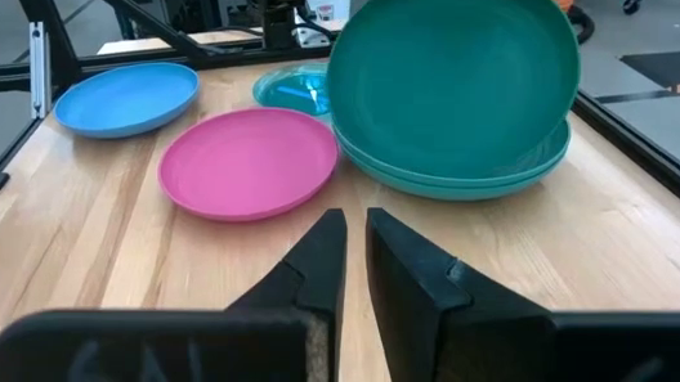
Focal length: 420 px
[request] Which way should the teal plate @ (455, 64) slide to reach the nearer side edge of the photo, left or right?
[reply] right
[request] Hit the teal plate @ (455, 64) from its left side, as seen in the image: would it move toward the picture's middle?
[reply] no
